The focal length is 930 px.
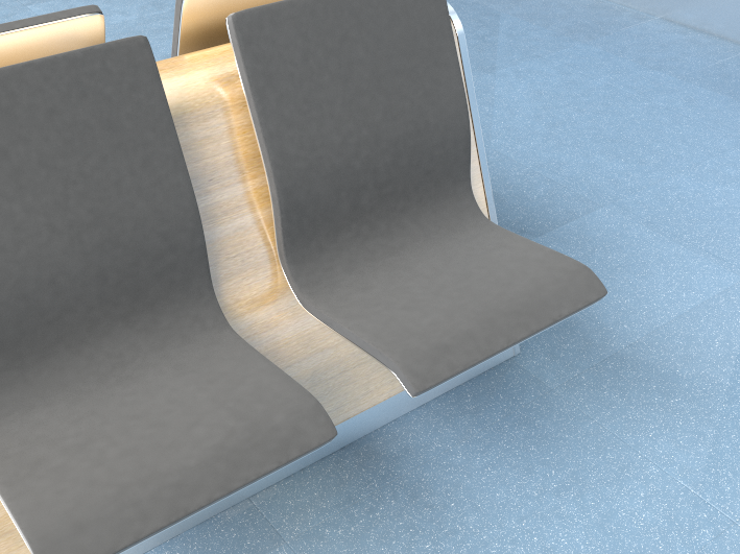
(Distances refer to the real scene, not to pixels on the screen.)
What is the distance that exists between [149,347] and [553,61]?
265 centimetres

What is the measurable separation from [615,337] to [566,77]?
1.66m

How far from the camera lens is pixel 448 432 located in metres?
2.05

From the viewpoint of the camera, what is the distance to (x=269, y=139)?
1.72m

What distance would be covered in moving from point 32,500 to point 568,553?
3.26 ft

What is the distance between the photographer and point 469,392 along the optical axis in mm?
2155

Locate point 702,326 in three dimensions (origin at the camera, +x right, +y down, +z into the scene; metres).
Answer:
(0.84, 0.12, 2.36)

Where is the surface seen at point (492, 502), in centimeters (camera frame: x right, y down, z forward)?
(25, 46, 188)

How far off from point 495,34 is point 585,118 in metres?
0.89

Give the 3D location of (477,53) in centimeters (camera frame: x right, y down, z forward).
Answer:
(45, -94, 389)

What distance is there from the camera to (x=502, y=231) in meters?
2.01

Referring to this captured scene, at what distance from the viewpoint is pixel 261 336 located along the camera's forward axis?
1856 mm

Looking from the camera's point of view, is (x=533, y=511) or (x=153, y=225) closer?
(x=153, y=225)

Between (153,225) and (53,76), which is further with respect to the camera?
(153,225)

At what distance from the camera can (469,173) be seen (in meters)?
2.05

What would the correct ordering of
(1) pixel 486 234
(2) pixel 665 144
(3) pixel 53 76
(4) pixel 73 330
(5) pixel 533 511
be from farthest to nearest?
(2) pixel 665 144
(1) pixel 486 234
(5) pixel 533 511
(4) pixel 73 330
(3) pixel 53 76

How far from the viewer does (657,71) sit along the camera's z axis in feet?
12.2

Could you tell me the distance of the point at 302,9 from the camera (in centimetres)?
173

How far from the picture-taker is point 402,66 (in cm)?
187

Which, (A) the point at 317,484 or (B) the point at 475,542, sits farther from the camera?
(A) the point at 317,484

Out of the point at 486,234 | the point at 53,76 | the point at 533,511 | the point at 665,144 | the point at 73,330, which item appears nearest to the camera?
the point at 53,76

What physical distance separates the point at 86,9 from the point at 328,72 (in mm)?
459

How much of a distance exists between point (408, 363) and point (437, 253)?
1.29 feet
